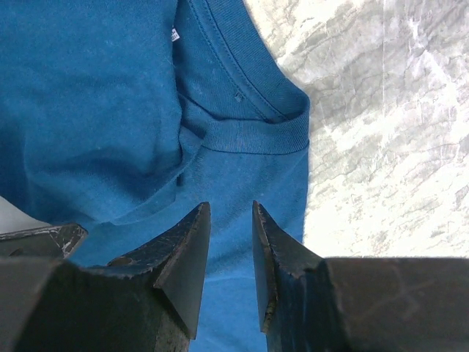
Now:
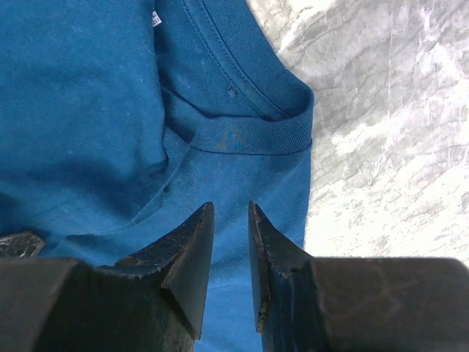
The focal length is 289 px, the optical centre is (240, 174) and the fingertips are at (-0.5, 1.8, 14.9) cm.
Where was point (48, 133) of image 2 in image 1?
[82, 131]
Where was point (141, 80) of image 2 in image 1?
[161, 85]
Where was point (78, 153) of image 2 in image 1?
[105, 149]
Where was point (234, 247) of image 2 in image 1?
[238, 241]
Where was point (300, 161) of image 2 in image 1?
[298, 160]
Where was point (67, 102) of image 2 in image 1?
[98, 104]
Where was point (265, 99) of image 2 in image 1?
[267, 104]
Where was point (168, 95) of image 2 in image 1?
[183, 100]
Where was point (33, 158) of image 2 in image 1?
[68, 152]
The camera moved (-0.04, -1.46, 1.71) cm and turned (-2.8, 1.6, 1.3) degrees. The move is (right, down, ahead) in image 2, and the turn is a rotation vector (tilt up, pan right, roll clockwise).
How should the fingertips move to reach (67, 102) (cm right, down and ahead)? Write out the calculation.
Same point in image 1: (98, 104)
Lens distortion: small
Corrected for the turn = (98, 104) rotated by (2.8, -1.6, -1.3) degrees = (84, 91)
Disparity in x = 84 - 67 = 17 px
Pixels from centre = 84 - 240 = -156 px
Depth = (focal length * move right - pixels from centre * move ahead) / disparity = (289 * (-0.04) - (-156) * 1.71) / 17 = (-11.56 - (-266.76)) / 17 = 255.2 / 17 = 15.0 cm
Right of the camera = (x - centre x) * depth / focal length = (67 - 240) * 15.0 / 289 = -9.0 cm
Down from the camera = (y - centre y) * depth / focal length = (102 - 174) * 15.0 / 289 = -3.7 cm
From the fingertips = (right, down, depth) - fingertips = (-9.0, -3.7, 15.0) - (-0.5, 1.8, 14.9) = (-8.5, -5.5, 0.1) cm
Is that point where the fingertips would close? no
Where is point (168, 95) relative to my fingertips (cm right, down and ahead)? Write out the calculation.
Same point in image 1: (183, 100)
Lens distortion: small
Corrected for the turn = (183, 100) rotated by (2.8, -1.6, -1.3) degrees = (172, 86)
Disparity in y = 86 - 95 = -9 px, too small to triangulate
Estimated depth ~ 15.1 cm
Right of the camera = (x - centre x) * depth / focal length = (168 - 240) * 15.1 / 289 = -3.8 cm
Down from the camera = (y - centre y) * depth / focal length = (95 - 174) * 15.1 / 289 = -4.1 cm
From the fingertips = (right, down, depth) - fingertips = (-3.8, -4.1, 15.1) - (-0.5, 1.8, 14.9) = (-3.3, -5.9, 0.2) cm
Is that point where the fingertips would close? no
